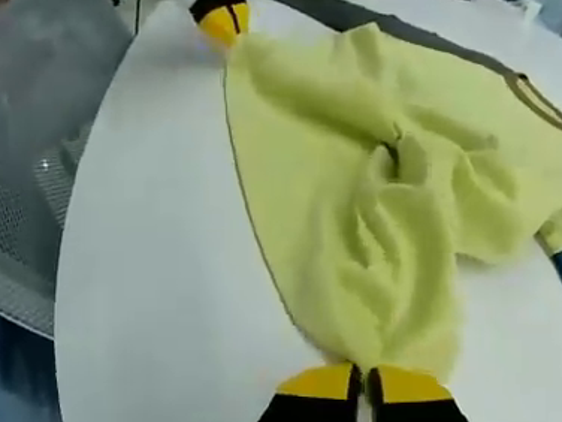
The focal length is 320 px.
Judge whether pixel (139, 353) lies more than 200 millimeters away from the camera. Return a boolean. Answer: false
Which one's nearer, pixel (172, 138) or pixel (208, 367)? Answer: pixel (208, 367)
Range to pixel (332, 231)? No need to be exact. Answer: approx. 153 millimeters
pixel (257, 201) or pixel (193, 397) nearer to camera Answer: pixel (193, 397)
Depth estimate for pixel (208, 232), please. No need to be exact. Answer: approx. 166 millimeters
